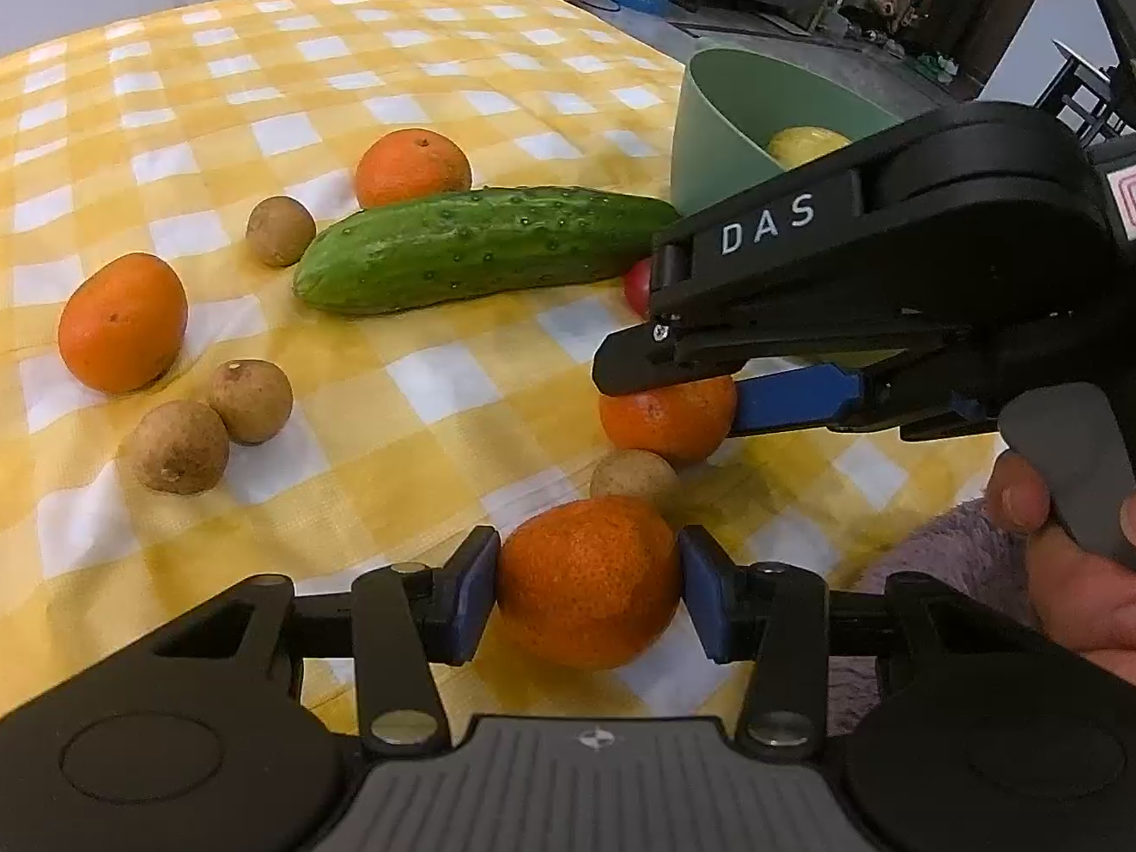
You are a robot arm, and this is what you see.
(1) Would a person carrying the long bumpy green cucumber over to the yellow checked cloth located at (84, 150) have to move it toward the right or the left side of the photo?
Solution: left
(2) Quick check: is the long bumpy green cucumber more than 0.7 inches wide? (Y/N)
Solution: Y
